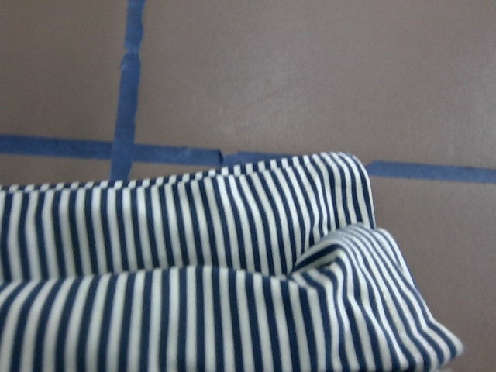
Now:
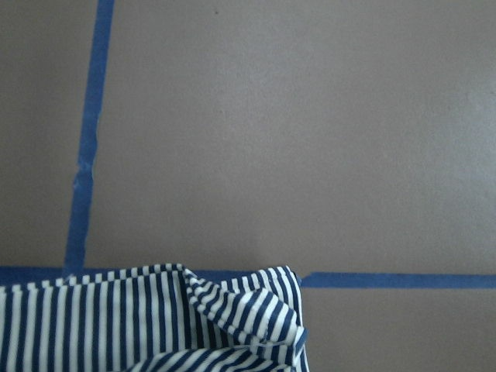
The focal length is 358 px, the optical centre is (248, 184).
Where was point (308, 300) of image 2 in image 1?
[374, 188]
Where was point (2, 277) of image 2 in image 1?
[51, 147]
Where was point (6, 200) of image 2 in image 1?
[54, 76]
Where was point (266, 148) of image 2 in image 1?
[315, 41]
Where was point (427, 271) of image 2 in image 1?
out of view
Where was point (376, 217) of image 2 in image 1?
[436, 111]
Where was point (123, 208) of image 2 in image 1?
[172, 89]
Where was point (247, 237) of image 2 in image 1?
[303, 124]
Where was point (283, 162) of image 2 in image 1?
[333, 55]
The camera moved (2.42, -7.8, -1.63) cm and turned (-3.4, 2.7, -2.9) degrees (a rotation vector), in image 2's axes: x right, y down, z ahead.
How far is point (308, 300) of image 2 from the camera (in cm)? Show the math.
Same point in image 1: (374, 188)
Lens distortion: small
Without the rotation = (374, 188) rotated by (3.4, -2.7, 2.9) degrees = (356, 173)
Shift in y = 173 - 300 = -127 px
Pixels from centre = 173 - 184 = -11 px
Depth = (focal length × move down - pixels from centre × move ahead) / shift = (358 × (-7.8) - (-11) × (-1.63)) / (-127) = (-2792.4 - 17.93) / (-127) = -2810.33 / (-127) = 22.1 cm
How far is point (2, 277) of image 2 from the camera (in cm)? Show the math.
Same point in image 1: (51, 147)
Lens distortion: small
Without the rotation = (51, 147) rotated by (3.4, -2.7, 2.9) degrees = (29, 113)
Shift in y = 113 - 277 = -164 px
Pixels from centre = 113 - 184 = -71 px
Depth = (focal length × move down - pixels from centre × move ahead) / shift = (358 × (-7.8) - (-71) × (-1.63)) / (-164) = (-2792.4 - 115.73) / (-164) = -2908.13 / (-164) = 17.7 cm
